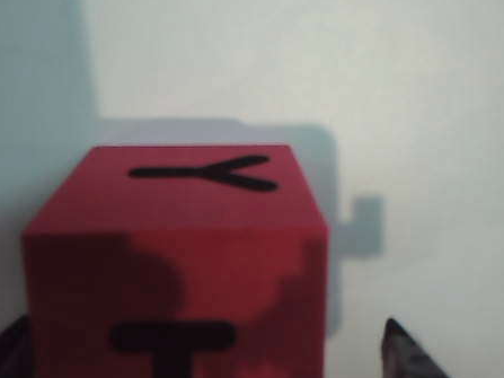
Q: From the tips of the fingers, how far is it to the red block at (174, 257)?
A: It's 2.2 centimetres.
